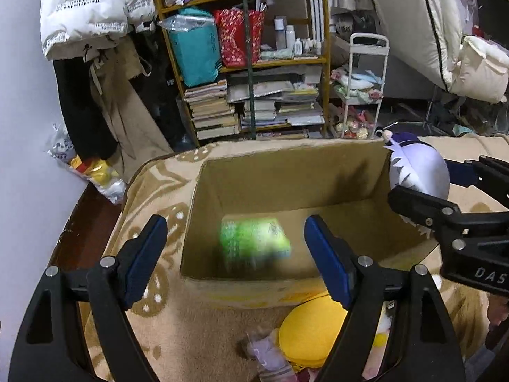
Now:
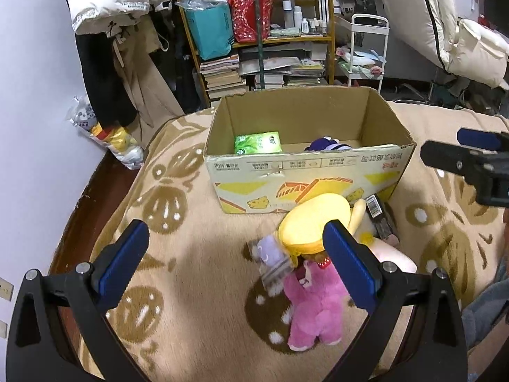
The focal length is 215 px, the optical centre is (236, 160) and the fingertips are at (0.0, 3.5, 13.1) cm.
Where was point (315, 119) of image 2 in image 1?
[320, 181]
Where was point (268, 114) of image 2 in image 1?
[263, 180]
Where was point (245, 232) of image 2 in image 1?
[238, 328]
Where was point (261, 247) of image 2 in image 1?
[258, 350]
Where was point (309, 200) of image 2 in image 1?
[315, 301]
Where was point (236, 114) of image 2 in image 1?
[224, 181]
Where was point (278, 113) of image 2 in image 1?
[275, 178]
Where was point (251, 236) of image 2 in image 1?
[244, 333]
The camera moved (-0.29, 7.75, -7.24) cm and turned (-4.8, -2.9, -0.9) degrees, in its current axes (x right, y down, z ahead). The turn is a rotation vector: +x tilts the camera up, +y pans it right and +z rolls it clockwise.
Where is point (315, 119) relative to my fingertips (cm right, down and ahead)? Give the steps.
Same point in image 1: (320, 181)
Lens distortion: too large to triangulate
Depth ≈ 33.4 cm
Right of the camera ≈ 13.1 cm
Down from the camera ≈ -6.9 cm
From the fingertips = (right, down, depth) − fingertips = (13.1, -6.9, 33.4) − (0.0, 3.5, 13.1) = (13.1, -10.4, 20.3) cm
Between the fingers? no
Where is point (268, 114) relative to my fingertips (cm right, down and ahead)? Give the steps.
Same point in image 1: (263, 180)
Lens distortion: small
Without the rotation = (263, 180) rotated by (4.8, 2.9, 0.9) degrees = (274, 163)
Shift in y = 163 − 114 = 49 px
Pixels from centre = 163 − 160 = 3 px
Depth = (focal length × move down − pixels from centre × move ahead) / shift = (215 × 7.75 − 3 × (-7.24)) / 49 = (1666.25 − (-21.72)) / 49 = 1687.97 / 49 = 34.4 cm
Right of the camera ≈ 5.3 cm
Down from the camera ≈ -7.6 cm
From the fingertips = (right, down, depth) − fingertips = (5.3, -7.6, 34.4) − (0.0, 3.5, 13.1) = (5.3, -11.1, 21.3) cm
Between the fingers? no
